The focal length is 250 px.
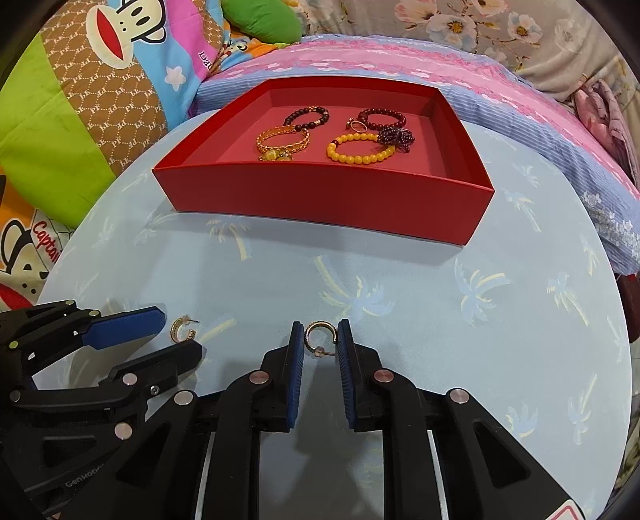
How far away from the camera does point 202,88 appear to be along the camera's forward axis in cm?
36.9

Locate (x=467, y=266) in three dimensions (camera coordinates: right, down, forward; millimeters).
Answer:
(95, -2, 142)

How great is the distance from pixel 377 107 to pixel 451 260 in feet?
0.83

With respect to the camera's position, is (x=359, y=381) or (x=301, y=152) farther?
(x=301, y=152)

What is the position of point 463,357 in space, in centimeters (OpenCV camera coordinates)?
(7.7, 4.7, 11.2)

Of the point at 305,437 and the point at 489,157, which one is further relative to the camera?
the point at 489,157

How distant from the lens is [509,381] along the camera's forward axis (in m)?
0.10

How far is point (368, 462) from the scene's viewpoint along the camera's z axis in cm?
8.9

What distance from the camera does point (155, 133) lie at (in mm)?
312

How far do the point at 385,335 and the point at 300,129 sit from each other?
0.788 feet

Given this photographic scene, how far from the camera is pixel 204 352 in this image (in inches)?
4.89

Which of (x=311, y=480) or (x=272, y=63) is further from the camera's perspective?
(x=272, y=63)

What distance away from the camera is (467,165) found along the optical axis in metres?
0.15

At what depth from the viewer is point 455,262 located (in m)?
0.14

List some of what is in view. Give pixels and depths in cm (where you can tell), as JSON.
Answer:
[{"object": "cartoon-print cushion", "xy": [100, 80]}, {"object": "ring", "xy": [358, 126]}, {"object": "round table", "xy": [500, 320], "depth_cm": 11.9}]

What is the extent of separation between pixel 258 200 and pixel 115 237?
0.17m

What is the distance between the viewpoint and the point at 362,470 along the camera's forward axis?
0.09 metres

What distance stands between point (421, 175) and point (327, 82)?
0.845 ft
